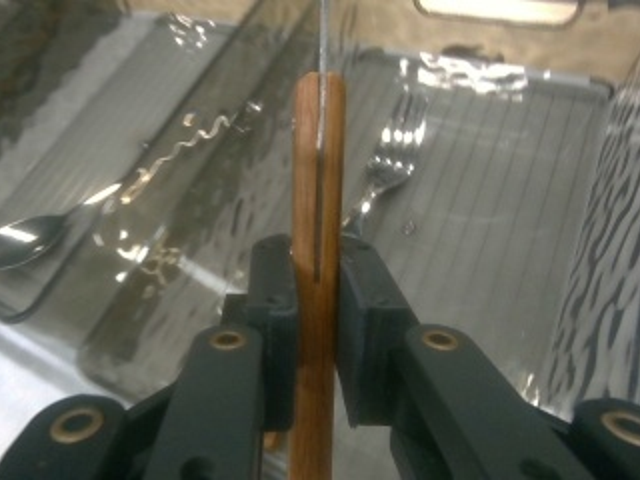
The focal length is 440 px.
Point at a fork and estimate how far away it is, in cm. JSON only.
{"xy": [391, 165], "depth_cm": 24.9}
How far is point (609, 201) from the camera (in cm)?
18.4
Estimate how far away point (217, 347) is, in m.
0.07
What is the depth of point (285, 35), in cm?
20.6
